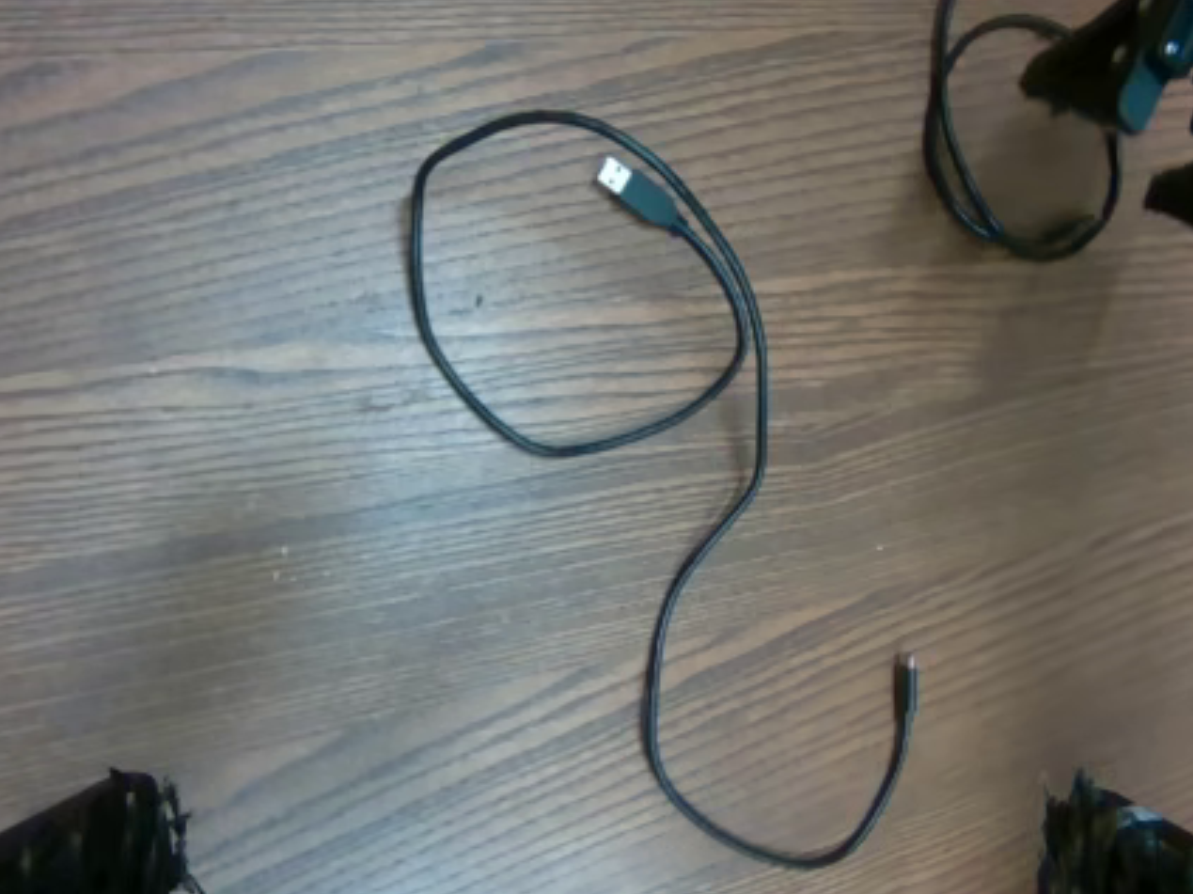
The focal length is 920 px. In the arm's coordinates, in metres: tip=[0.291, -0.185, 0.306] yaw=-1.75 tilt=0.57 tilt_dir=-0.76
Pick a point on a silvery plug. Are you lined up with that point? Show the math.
Silvery plug: pixel (621, 181)
Where the gripper would land: (375, 591)
Gap right in the image ≈ 0.104 m
Gap up in the image ≈ 0.184 m
Image right, in the arm's axes = (cos(yaw), sin(yaw)) = (cos(-1.75), sin(-1.75)) = (-0.178, -0.984)
Image up, in the arm's axes = (-sin(yaw), cos(yaw)) = (0.984, -0.178)
Move = gap right × image right + gap up × image up = 0.104 × (-0.178, -0.984) + 0.184 × (0.984, -0.178) = (0.163, -0.135) m
Goal = tip + move = (0.291, -0.185) + (0.163, -0.135) = (0.454, -0.320) m
Distance to move = √(0.163² + (-0.135)²) = 0.212 m
Lined up (within 0.02 m)? 0.212 ≥ 0.02, so no
